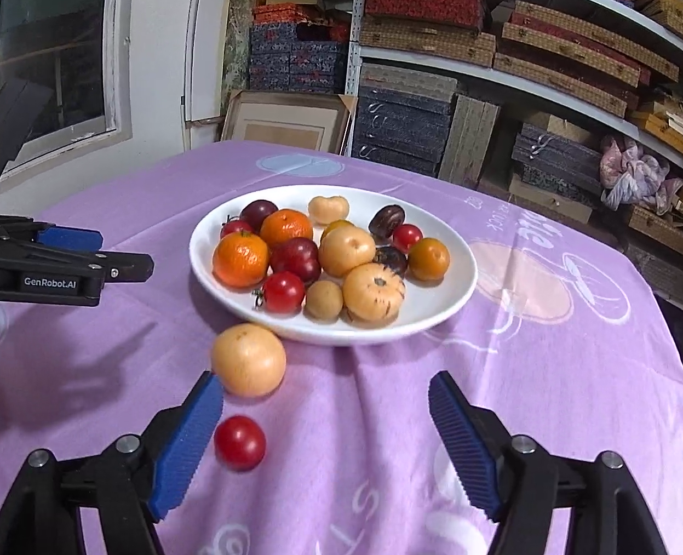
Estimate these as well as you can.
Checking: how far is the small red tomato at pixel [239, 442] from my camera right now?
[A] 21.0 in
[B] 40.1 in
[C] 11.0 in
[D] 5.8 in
[D]
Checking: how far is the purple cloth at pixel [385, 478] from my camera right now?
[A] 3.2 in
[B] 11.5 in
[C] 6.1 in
[C]
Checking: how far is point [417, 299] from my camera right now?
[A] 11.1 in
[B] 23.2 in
[A]
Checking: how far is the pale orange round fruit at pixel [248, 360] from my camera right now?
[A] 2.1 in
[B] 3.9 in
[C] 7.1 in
[C]
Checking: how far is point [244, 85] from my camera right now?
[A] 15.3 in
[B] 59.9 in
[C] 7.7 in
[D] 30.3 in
[B]
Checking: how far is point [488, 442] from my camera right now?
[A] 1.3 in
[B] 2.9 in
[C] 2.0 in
[B]
